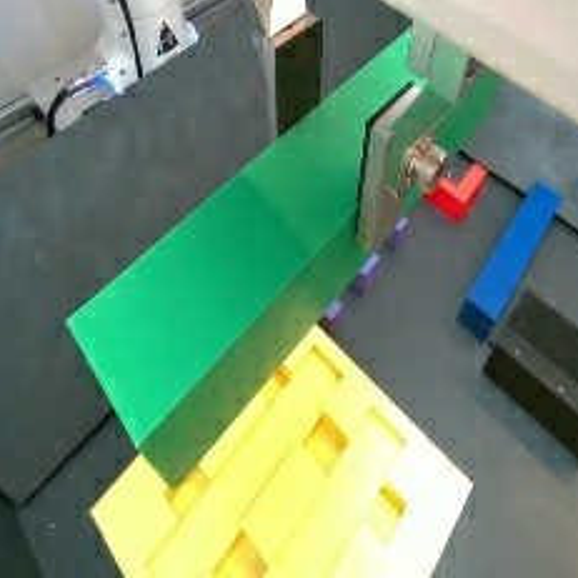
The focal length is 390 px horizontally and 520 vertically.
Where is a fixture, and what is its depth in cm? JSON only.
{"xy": [559, 366], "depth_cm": 43.6}
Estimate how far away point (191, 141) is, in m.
0.460
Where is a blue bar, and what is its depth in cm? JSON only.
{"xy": [509, 266], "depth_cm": 46.7}
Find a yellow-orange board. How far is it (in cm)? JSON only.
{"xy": [296, 476], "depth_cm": 33.7}
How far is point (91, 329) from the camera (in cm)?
11.8
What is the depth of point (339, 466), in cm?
35.0
